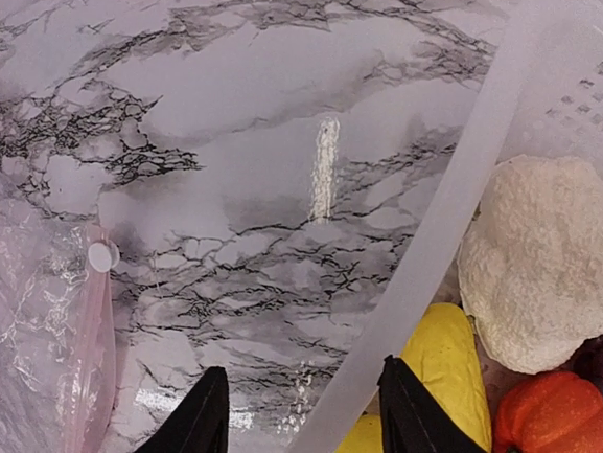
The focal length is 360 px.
Which way must the camera pan, right or left, for the cauliflower to arrive at the middle of the frame? -> right
If each half of the frame held a separate inventory, which half's inventory, right or left, would be missing the cauliflower? -> left
If each half of the frame held a separate inventory, which half's inventory, left or right, would contain the bag at (41, 307)? -> left
